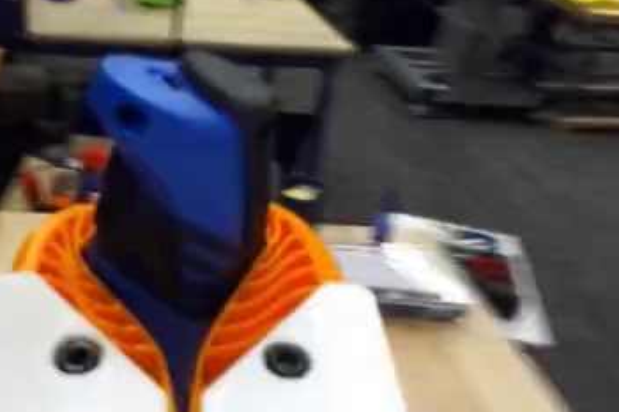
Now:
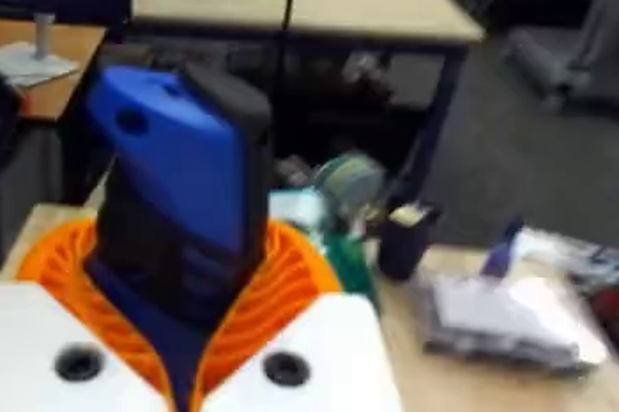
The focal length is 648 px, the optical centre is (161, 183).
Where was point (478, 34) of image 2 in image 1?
[349, 48]
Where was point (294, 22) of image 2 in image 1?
[186, 38]
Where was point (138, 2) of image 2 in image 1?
[31, 21]
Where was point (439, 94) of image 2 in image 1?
[321, 102]
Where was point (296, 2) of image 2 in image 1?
[185, 21]
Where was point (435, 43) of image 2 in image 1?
[314, 56]
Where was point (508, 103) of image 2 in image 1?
[379, 111]
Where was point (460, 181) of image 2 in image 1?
[343, 183]
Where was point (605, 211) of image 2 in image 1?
[467, 202]
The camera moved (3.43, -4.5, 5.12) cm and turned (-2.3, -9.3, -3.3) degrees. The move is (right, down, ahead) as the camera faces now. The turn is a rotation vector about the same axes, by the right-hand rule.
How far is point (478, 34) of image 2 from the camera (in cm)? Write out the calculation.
Match in image 1: (349, 48)
Lens distortion: small
Corrected for the turn = (349, 48) rotated by (2.3, 9.3, 3.3) degrees = (481, 26)
Shift in y = 26 − 34 = -8 px, too small to triangulate
Depth by eye ≈ 214.5 cm
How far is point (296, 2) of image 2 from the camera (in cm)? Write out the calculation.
Match in image 1: (185, 21)
Lens distortion: small
Corrected for the turn = (185, 21) rotated by (2.3, 9.3, 3.3) degrees = (303, -6)
Shift in y = -6 − 2 = -8 px, too small to triangulate
Depth by eye ≈ 236.5 cm
